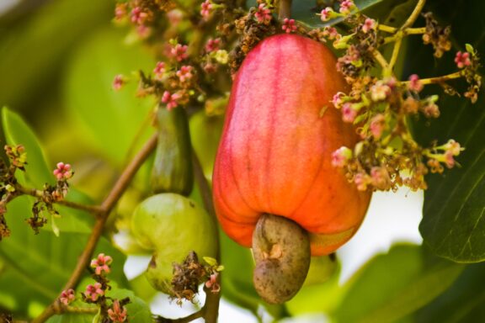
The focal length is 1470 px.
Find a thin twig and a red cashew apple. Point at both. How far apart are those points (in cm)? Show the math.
Thin twig: at (61, 202), depth ≈ 58.2 cm
Red cashew apple: at (285, 163), depth ≈ 54.4 cm
Gap across the image ≈ 8.9 cm
Depth gap = 58.2 - 54.4 = 3.8 cm
Straight-line distance = sqrt(gap across the image^2 + depth gap^2) = sqrt(8.9^2 + 3.8^2) = 9.7 cm
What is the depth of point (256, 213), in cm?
56.1
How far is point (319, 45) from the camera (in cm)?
57.1
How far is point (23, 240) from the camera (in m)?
0.69
